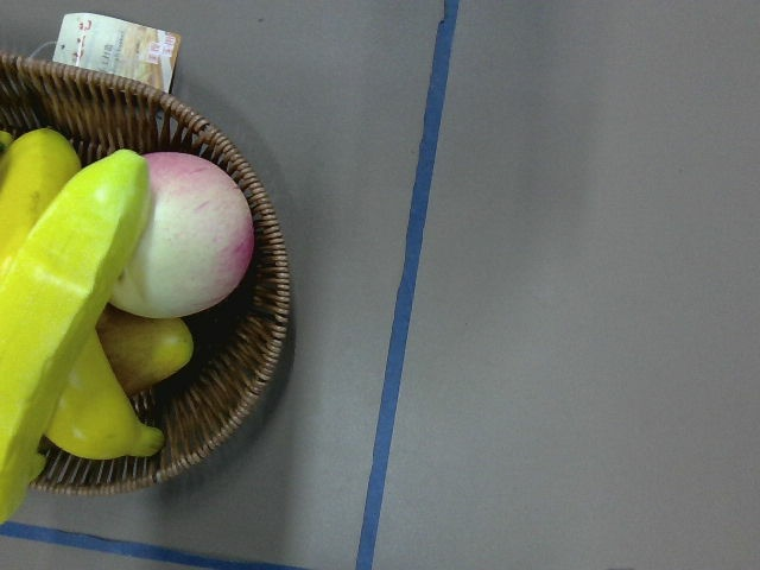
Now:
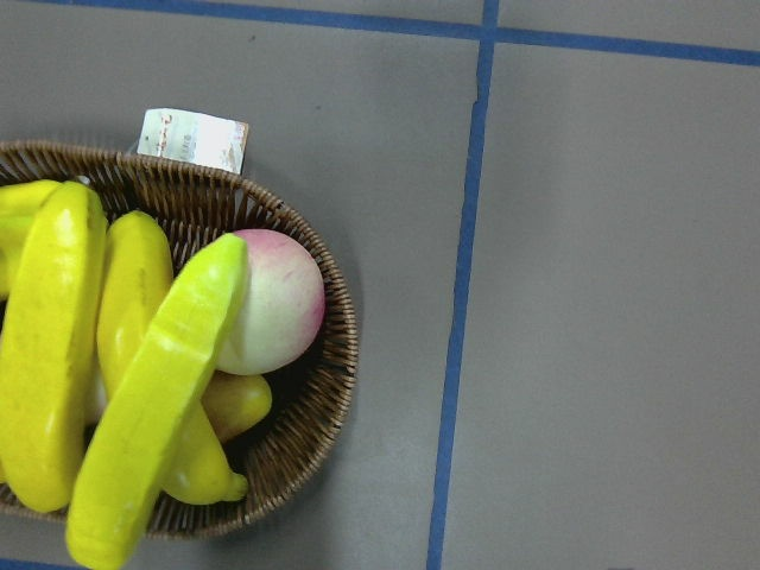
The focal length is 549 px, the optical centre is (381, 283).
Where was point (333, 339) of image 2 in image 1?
[263, 283]
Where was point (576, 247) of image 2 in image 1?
[545, 194]
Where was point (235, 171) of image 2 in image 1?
[160, 87]
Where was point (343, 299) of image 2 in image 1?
[274, 239]
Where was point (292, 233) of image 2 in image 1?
[220, 161]
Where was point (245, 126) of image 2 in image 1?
[176, 38]
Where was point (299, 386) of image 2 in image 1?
[229, 335]
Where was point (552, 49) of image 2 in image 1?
out of view
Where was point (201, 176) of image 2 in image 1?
[114, 89]
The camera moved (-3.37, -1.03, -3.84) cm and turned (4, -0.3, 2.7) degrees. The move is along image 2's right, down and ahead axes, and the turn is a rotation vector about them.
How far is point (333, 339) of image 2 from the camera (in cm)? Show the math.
In image 1: (263, 283)
Lens distortion: small
Corrected for the turn = (263, 283) rotated by (-4, 0.3, -2.7) degrees = (267, 327)
Shift in x = 267 − 333 = -66 px
Pixels from centre = 267 − 381 = -114 px
Depth = (focal length × move right − pixels from centre × move ahead) / shift = (549 × (-3.37) − (-114) × (-3.84)) / (-66) = (-1850.13 − 437.76) / (-66) = -2287.89 / (-66) = 34.7 cm
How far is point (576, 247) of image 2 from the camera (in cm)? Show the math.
In image 1: (545, 194)
Lens distortion: small
Corrected for the turn = (545, 194) rotated by (-4, 0.3, -2.7) degrees = (543, 225)
Shift in x = 543 − 576 = -33 px
Pixels from centre = 543 − 381 = 162 px
Depth = (focal length × move right − pixels from centre × move ahead) / shift = (549 × (-3.37) − 162 × (-3.84)) / (-33) = (-1850.13 − (-622.08)) / (-33) = -1228.05 / (-33) = 37.2 cm
